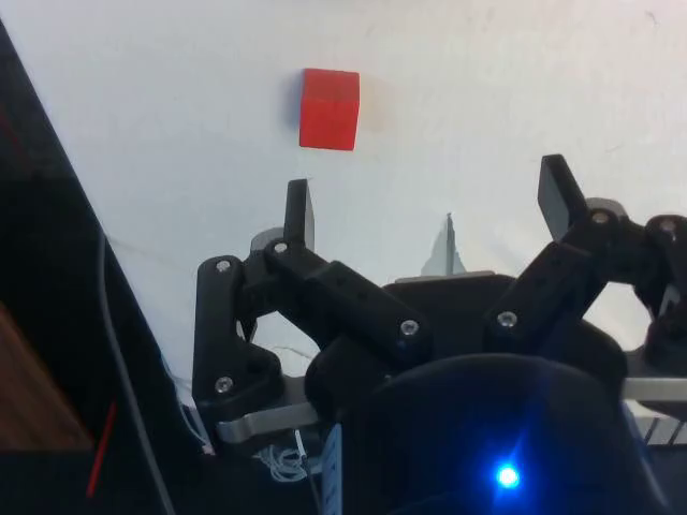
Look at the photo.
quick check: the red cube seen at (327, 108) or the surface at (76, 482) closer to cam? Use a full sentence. Of the surface at (76, 482) and the red cube seen at (327, 108), the one nearer the lens is the red cube seen at (327, 108).
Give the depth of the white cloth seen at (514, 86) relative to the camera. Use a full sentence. The white cloth seen at (514, 86) is at a depth of 58.4 cm.
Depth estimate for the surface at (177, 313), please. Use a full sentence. The surface at (177, 313) has a depth from the camera of 82.0 cm.
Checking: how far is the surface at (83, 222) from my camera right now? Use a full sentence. The surface at (83, 222) lies at roughly 152.0 cm from the camera.
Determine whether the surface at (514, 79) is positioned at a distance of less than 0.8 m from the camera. yes
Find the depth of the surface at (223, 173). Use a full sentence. The distance from the camera to the surface at (223, 173) is 65.8 cm.
